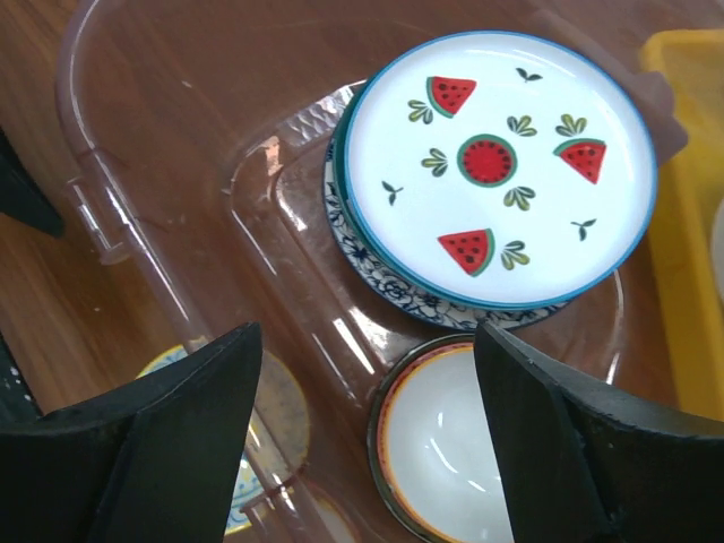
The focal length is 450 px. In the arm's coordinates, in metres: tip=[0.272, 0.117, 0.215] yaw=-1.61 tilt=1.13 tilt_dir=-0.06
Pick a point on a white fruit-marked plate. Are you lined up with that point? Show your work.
White fruit-marked plate: at (499, 181)
Spot straight below the gripper: (359, 365)
Error right in the picture ~ 0.093 m
Error up in the picture ~ 0.120 m
Picture right, in the arm's axes = (cos(yaw), sin(yaw)) = (cos(-1.61), sin(-1.61)) = (-0.039, -0.999)
Picture up, in the arm's axes = (-sin(yaw), cos(yaw)) = (0.999, -0.039)
Move = error right * picture right + error up * picture up = 0.093 * (-0.039, -0.999) + 0.120 * (0.999, -0.039) = (0.116, -0.098) m
Target = tip + move = (0.272, 0.117) + (0.116, -0.098) = (0.388, 0.019) m
Length of the move = sqrt(0.116**2 + (-0.098)**2) = 0.152 m
Lined up (within 0.02 m)? 0.152 >= 0.02, so no
